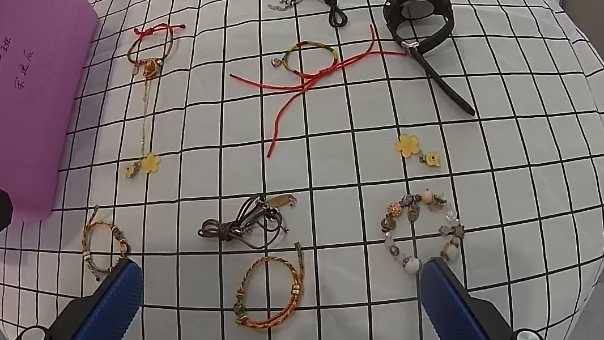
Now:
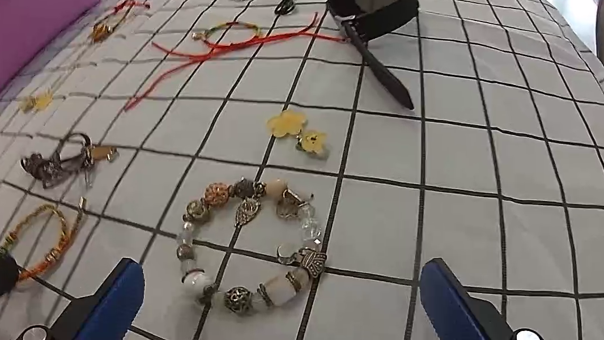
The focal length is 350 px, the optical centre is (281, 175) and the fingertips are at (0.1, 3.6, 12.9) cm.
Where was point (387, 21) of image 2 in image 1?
[438, 38]
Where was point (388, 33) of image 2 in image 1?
[437, 45]
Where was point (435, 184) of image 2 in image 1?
[497, 166]
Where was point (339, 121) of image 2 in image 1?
[436, 134]
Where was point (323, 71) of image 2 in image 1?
[405, 89]
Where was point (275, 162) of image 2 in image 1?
[412, 176]
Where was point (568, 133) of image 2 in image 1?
[559, 106]
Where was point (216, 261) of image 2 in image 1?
[409, 247]
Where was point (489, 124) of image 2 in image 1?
[515, 114]
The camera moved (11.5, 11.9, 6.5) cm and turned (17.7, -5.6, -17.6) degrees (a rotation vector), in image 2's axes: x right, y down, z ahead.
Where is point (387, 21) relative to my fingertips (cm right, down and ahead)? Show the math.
Match in image 1: (438, 38)
Lens distortion: significant, but it mostly cancels in the depth
With the camera's turn undone = (438, 38) rotated by (-17.7, 5.6, 17.6) degrees = (490, 205)
Disparity in y = 205 − 21 = 184 px
Pixels from centre = 205 − 175 = 30 px
Depth = (focal length × move down − pixels from centre × move ahead) / disparity = (350 × 11.9 − 30 × 6.5) / 184 = (4165 − 195) / 184 = 3970 / 184 = 21.6 cm
Right of the camera ≈ 7.3 cm
Down from the camera ≈ -10.6 cm
From the fingertips = (right, down, depth) − fingertips = (7.3, -10.6, 21.6) − (0.1, 3.6, 12.9) = (7.2, -14.2, 8.7) cm
Between the fingers? no
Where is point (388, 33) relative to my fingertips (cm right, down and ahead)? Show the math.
Match in image 1: (437, 45)
Lens distortion: significant, but it mostly cancels in the depth
With the camera's turn undone = (437, 45) rotated by (-17.7, 5.6, 17.6) degrees = (488, 211)
Disparity in y = 211 − 33 = 178 px
Pixels from centre = 211 − 175 = 36 px
Depth = (focal length × move down − pixels from centre × move ahead) / disparity = (350 × 11.9 − 36 × 6.5) / 178 = (4165 − 234) / 178 = 3931 / 178 = 22.1 cm
Right of the camera ≈ 7.5 cm
Down from the camera ≈ -9.9 cm
From the fingertips = (right, down, depth) − fingertips = (7.5, -9.9, 22.1) − (0.1, 3.6, 12.9) = (7.4, -13.5, 9.2) cm
Between the fingers? no
